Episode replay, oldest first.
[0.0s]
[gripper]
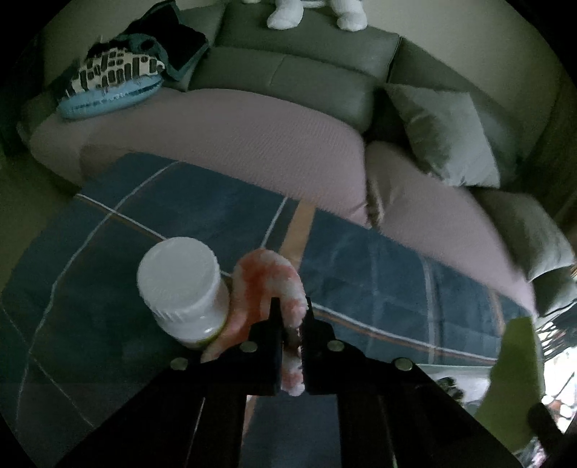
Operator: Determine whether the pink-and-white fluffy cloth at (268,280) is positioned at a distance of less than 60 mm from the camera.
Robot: No.
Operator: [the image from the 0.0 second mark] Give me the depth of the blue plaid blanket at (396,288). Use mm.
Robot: 253 mm.
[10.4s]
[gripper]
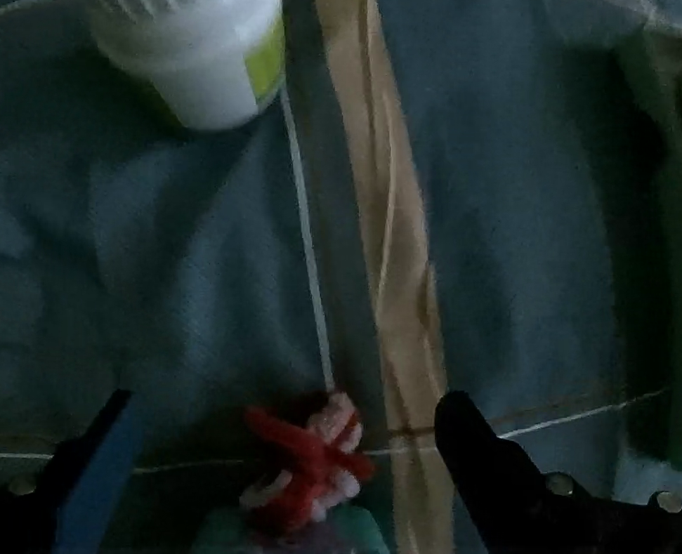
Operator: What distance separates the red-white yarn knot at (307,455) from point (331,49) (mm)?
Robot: 155 mm.
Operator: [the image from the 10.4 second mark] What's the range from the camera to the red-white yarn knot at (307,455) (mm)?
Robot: 138 mm.
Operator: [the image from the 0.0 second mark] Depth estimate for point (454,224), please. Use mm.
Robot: 403 mm.
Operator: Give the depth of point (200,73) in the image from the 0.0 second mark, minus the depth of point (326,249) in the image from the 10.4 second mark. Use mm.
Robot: 504 mm.
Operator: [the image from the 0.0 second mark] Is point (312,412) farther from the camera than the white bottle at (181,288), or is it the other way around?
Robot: Point (312,412).
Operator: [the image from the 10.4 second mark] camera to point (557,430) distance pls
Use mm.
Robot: 166 mm.
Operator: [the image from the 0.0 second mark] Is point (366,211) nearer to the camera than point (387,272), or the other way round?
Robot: Point (387,272).
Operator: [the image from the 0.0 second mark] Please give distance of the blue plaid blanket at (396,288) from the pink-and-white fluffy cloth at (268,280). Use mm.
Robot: 194 mm.
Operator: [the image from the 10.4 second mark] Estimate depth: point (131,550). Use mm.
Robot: 140 mm.
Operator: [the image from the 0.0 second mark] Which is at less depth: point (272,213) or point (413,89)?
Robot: Point (272,213).
